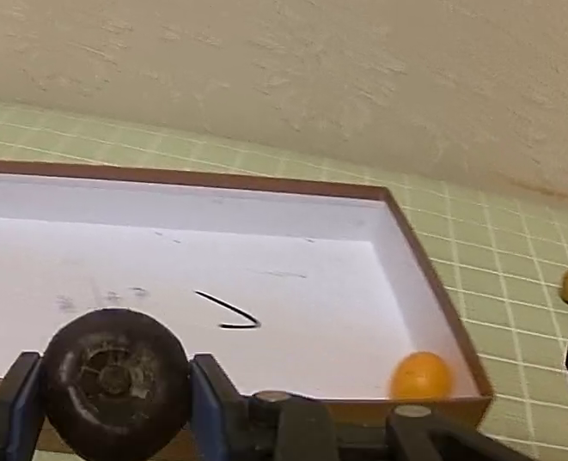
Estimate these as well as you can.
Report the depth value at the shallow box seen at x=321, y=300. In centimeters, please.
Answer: Roughly 40.4 cm.
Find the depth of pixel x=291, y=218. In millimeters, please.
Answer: Roughly 454 mm.
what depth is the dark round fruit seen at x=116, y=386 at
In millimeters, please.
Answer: Roughly 132 mm.
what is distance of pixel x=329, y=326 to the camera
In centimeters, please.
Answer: Roughly 38.4 cm.
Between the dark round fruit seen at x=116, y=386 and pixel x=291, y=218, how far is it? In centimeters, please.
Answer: Roughly 32.8 cm.
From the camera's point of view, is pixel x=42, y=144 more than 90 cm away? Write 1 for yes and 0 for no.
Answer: 0
